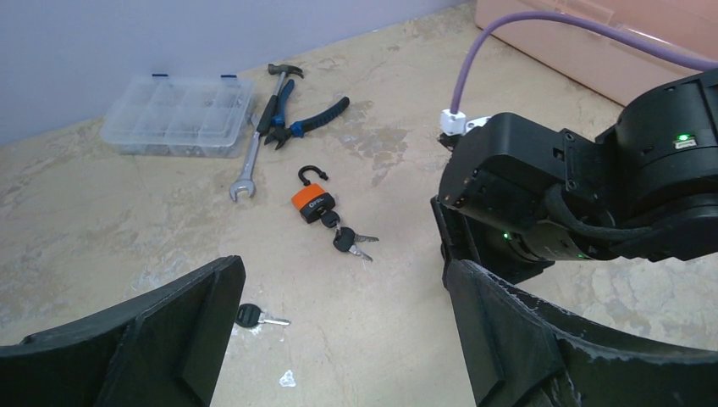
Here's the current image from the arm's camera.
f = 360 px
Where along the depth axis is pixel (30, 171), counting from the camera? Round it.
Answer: 54 centimetres
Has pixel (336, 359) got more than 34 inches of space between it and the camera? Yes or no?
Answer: no
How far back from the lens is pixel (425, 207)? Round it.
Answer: 49 centimetres
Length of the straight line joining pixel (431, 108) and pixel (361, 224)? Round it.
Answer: 24 centimetres
